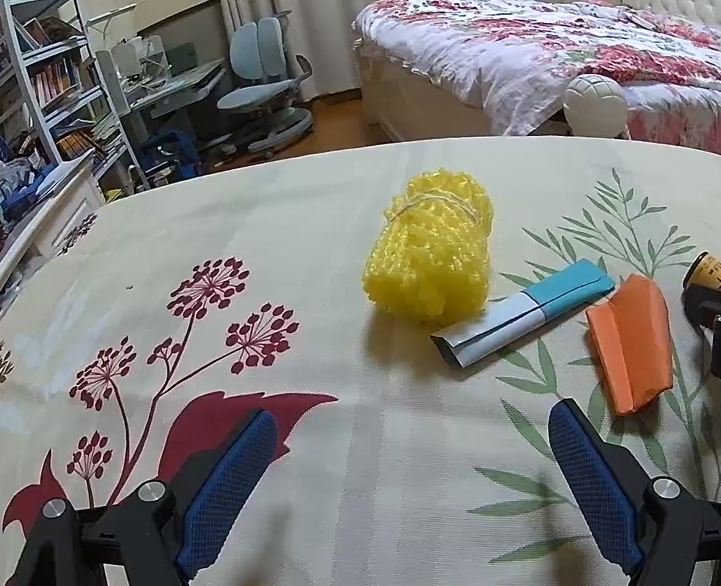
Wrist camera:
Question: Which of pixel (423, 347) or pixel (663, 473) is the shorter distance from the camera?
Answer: Comparing pixel (423, 347) with pixel (663, 473), the nearer to the camera is pixel (663, 473).

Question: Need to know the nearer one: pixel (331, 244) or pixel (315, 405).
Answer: Pixel (331, 244) and pixel (315, 405) differ in depth, and the closer of them is pixel (315, 405).

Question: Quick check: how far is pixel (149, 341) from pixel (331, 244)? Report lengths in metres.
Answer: The vector from pixel (149, 341) to pixel (331, 244) has a length of 0.125 m.

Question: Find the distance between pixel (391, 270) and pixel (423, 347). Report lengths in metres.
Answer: From pixel (391, 270) to pixel (423, 347) it is 0.037 m.

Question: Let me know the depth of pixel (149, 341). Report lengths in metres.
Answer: In this image, the depth of pixel (149, 341) is roughly 0.208 m.

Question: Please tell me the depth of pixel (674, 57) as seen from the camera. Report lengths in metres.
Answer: Along the camera's viewing axis, pixel (674, 57) is 0.519 m out.

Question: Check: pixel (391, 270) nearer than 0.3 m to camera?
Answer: yes

